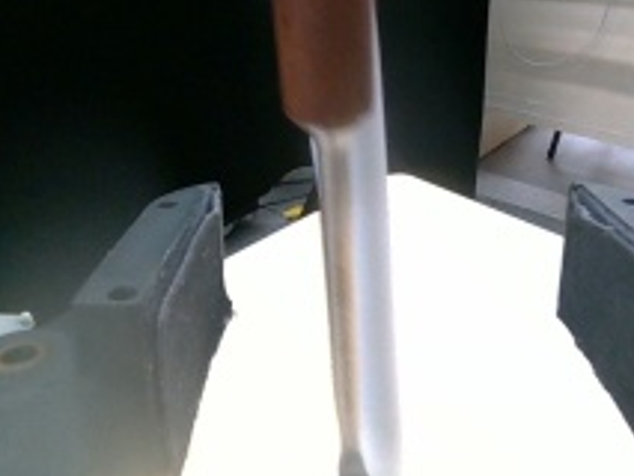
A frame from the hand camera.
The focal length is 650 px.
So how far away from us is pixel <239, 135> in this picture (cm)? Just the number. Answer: 161.3
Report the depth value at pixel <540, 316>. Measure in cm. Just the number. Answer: 50.8
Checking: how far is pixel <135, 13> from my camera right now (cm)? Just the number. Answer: 132.8
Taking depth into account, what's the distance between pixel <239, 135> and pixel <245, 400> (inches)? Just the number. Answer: 47.4
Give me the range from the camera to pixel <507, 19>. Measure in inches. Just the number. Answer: 66.0
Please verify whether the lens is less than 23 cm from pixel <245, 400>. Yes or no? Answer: no
